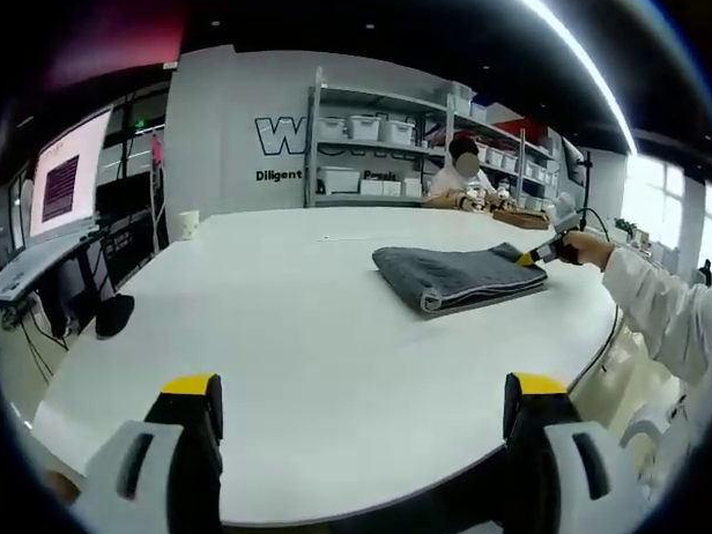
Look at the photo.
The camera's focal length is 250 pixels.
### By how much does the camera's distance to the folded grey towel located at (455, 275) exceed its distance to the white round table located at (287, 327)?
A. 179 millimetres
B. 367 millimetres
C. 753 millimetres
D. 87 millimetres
D

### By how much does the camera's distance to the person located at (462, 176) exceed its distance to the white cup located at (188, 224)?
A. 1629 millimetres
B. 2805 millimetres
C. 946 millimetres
C

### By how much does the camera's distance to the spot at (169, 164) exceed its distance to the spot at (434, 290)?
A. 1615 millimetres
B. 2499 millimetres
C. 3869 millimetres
A

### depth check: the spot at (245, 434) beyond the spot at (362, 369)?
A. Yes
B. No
B

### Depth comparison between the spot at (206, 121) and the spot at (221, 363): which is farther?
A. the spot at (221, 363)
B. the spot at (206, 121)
B

